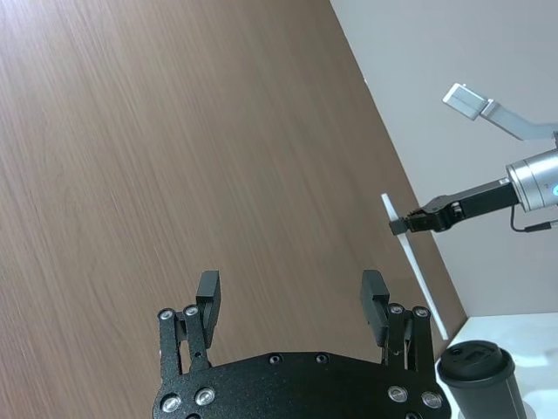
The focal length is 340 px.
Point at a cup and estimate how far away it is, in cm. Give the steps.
Location: (479, 384)
Edges: (450, 389), (514, 375)
Size in the image = sqrt((514 - 450)^2 + (389 - 375)^2) = 66 px
True size: about 7.3 cm
Distance from the camera = focal length * true size / size in the image = 340 * 7.3 / 66 = 37.6 cm
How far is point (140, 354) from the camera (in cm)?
34.7
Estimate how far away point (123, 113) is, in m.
0.40
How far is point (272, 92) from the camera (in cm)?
57.6
